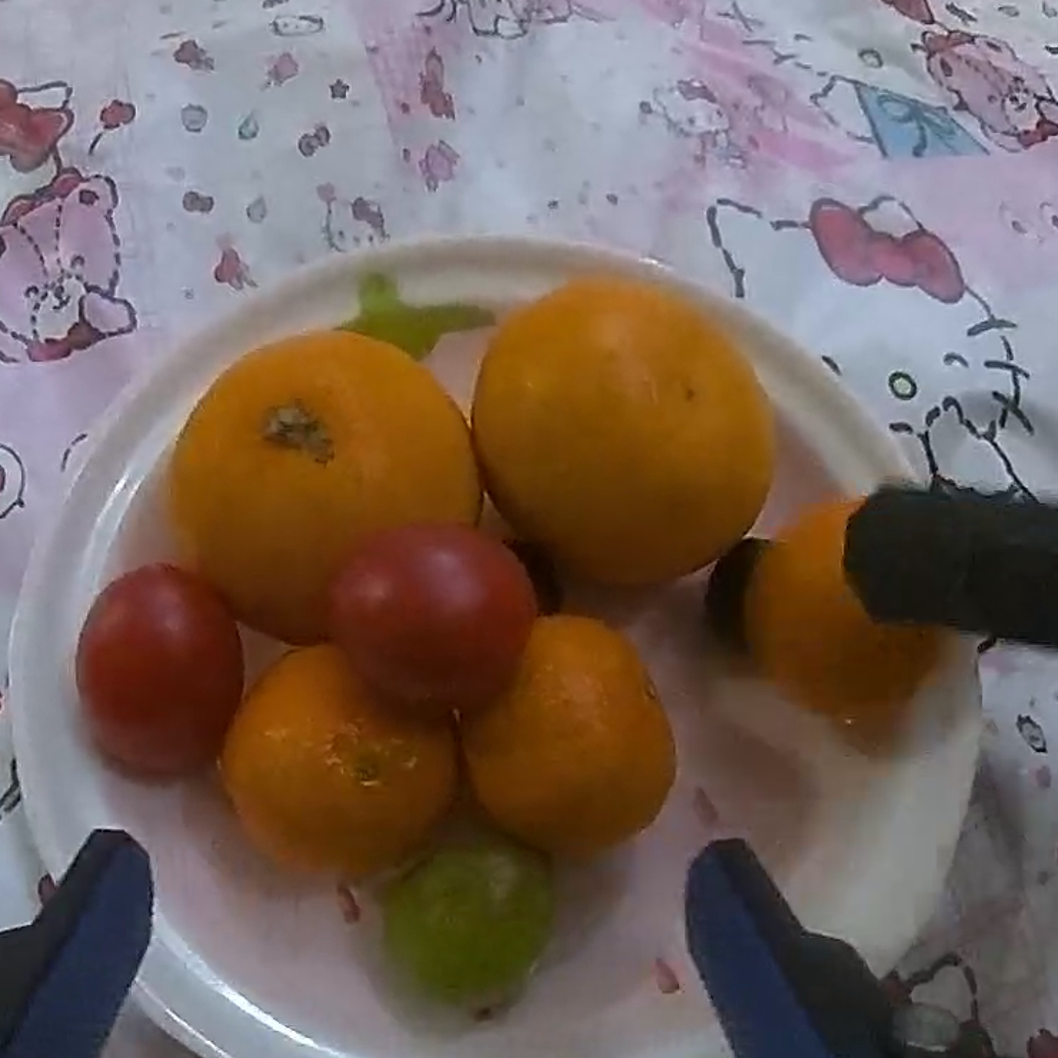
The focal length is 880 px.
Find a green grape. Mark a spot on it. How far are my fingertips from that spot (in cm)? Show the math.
Where the fingertips would meet: at (414, 850), depth ≈ 13.1 cm
Green grape: at (469, 912), depth ≈ 15.0 cm
Ahead = object depth - fingertip depth = 15.0 - 13.1 = 1.9 cm
Right of the fingertips ≈ 1.0 cm
Down from the fingertips ≈ 1.7 cm
Total distance = √(ahead² + right² + down²) = √(1.9² + 1.0² + 1.7²) = 2.7 cm
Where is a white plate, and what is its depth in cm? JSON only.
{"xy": [263, 977], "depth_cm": 15.0}
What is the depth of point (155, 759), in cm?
15.9
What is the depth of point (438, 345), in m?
0.204
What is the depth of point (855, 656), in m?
0.139
